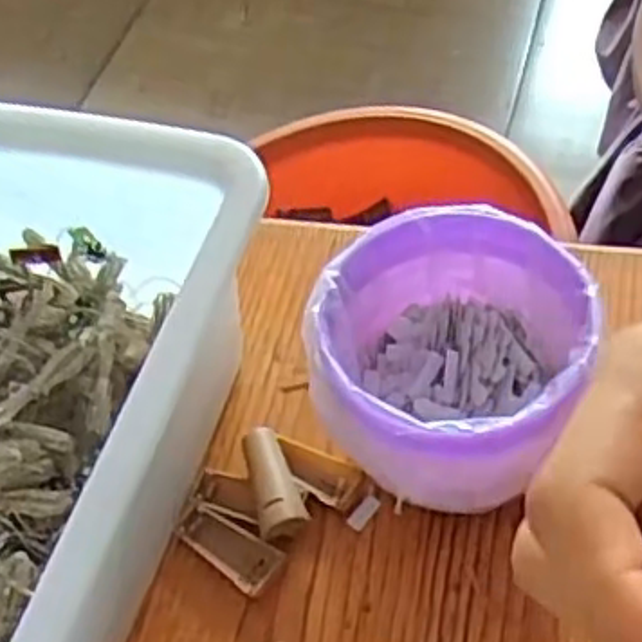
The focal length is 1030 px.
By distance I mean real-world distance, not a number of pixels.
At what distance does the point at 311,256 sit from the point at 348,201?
0.352 meters

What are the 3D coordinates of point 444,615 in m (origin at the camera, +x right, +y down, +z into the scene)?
(0.050, 0.118, 0.412)

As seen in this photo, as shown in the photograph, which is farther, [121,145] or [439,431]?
[121,145]

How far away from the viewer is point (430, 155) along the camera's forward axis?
0.817 meters

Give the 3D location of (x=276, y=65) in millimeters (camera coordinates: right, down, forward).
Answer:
(-59, -353, 1425)

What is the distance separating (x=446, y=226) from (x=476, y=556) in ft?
0.451

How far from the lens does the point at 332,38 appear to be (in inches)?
56.67

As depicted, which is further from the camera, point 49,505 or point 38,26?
point 38,26

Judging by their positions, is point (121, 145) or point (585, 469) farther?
point (121, 145)

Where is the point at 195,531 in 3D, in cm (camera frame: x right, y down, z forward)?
(-5.2, 8.9, 44.0)

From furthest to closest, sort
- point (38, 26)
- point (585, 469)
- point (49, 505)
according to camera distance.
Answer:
point (38, 26) > point (49, 505) > point (585, 469)

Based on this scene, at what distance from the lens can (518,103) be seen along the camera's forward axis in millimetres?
1355

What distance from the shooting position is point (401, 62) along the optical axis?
55.18 inches

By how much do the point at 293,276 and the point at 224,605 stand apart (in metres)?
0.176

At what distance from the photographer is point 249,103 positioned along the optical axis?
1.415m

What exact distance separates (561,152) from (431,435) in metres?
1.016

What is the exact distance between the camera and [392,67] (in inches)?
55.51

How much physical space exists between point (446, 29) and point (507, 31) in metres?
0.087

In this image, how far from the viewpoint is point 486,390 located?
428 millimetres

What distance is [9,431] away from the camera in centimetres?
42.8

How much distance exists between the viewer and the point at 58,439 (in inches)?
16.96

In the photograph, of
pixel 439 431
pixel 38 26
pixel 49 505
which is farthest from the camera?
pixel 38 26

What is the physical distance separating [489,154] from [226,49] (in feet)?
2.481
